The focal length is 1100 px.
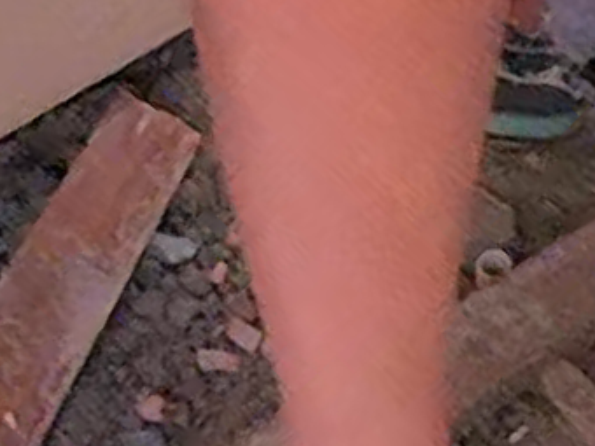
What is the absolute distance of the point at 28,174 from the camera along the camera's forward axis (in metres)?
0.752

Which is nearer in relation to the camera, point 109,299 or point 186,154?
point 109,299

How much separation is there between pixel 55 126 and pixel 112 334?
15.8cm

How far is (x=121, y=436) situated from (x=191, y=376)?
0.061 meters

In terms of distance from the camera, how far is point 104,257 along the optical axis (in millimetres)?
714

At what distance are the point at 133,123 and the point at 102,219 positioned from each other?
85 millimetres

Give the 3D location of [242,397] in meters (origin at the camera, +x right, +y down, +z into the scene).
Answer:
(-0.035, 0.110, 0.691)

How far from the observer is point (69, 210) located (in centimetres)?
71.7

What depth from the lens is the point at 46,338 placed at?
2.200 feet

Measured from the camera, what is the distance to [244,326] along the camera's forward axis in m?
0.727

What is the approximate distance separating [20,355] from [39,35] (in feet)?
0.638

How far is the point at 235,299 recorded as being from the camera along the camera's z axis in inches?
29.02

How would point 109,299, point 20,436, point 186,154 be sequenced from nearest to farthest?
point 20,436 < point 109,299 < point 186,154

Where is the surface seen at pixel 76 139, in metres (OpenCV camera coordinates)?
(-0.155, -0.059, 0.767)

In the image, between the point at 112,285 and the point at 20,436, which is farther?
the point at 112,285

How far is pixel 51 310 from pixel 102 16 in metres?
0.187

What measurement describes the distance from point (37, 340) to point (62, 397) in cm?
4.0

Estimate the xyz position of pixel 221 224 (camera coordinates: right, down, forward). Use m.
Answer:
(-0.054, 0.001, 0.779)

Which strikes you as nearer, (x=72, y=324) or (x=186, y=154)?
(x=72, y=324)

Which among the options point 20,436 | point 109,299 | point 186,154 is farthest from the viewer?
point 186,154

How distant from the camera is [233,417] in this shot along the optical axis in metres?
0.683

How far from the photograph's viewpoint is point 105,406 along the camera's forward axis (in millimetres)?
678

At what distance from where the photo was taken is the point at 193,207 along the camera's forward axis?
2.574 ft
